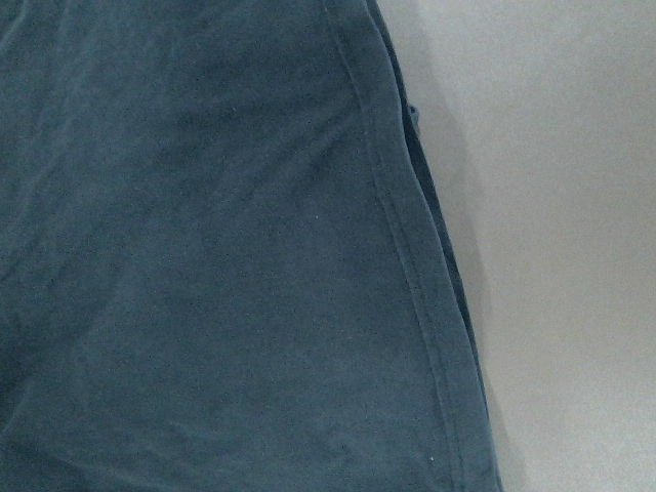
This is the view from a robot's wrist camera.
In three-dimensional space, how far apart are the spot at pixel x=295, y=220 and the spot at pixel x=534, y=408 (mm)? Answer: Around 154 mm.
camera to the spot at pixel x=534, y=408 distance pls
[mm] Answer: Close to 236 mm.
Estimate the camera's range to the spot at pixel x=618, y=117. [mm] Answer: Looks like 218 mm.
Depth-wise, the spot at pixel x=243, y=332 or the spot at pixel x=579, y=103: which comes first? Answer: That would be the spot at pixel x=579, y=103.
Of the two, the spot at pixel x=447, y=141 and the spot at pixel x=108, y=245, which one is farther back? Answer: The spot at pixel x=108, y=245, by depth.
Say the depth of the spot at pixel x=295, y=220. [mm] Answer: Close to 256 mm.
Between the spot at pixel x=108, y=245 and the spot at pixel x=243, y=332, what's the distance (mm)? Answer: That's roughly 102 mm.
